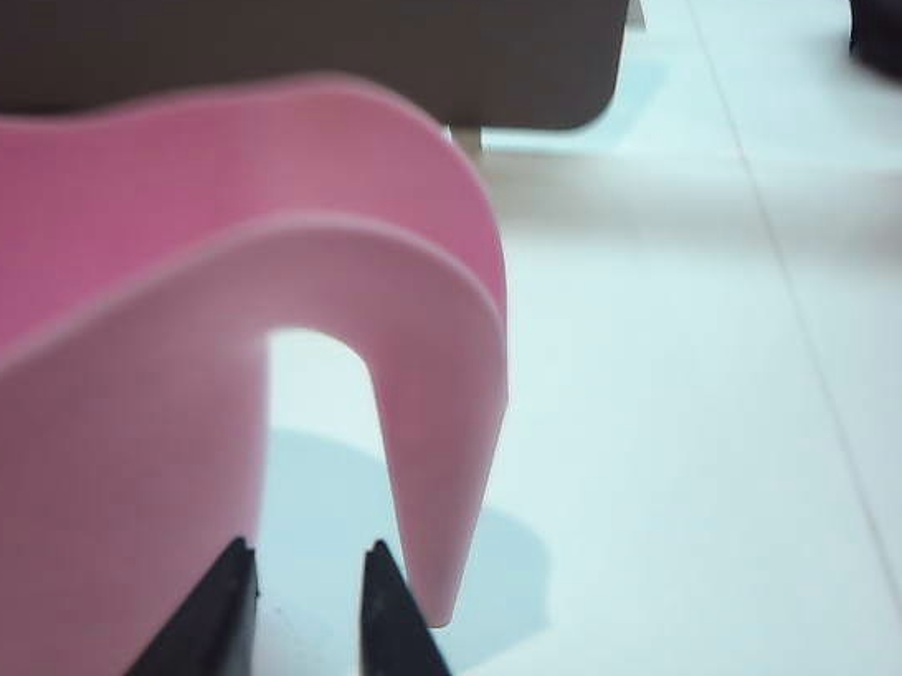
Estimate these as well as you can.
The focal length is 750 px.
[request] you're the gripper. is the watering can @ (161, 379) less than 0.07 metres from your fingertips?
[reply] Yes.
